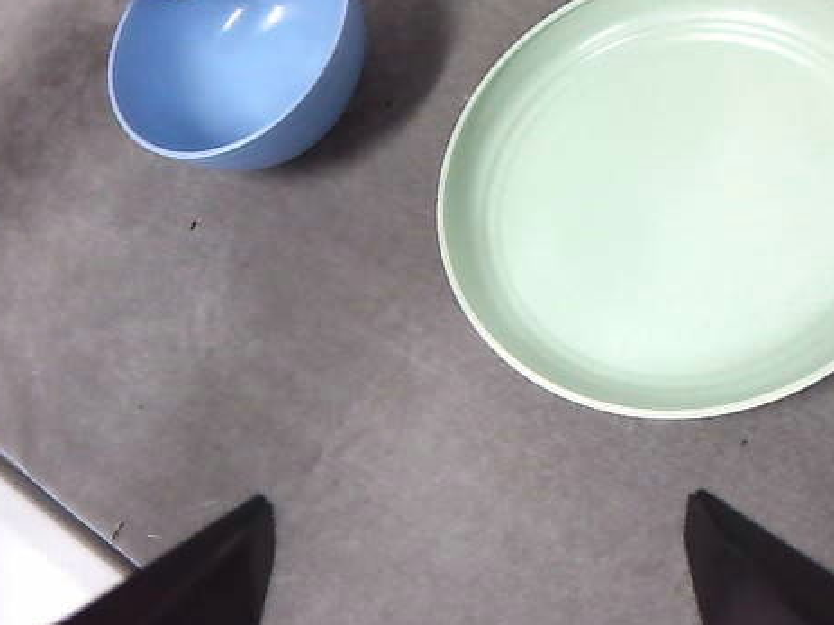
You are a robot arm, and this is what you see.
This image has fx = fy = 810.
**Question:** State whether the plate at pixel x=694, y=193 appears left or right of the gripper.
**Answer:** right

**Question:** Check whether the bowl at pixel x=231, y=76 lies right of the TCP. Return a boolean.
**Answer:** False

**Question:** Which one, up or down in the camera frame, makes the tool point straight at the bowl at pixel x=231, y=76?
**Answer:** up

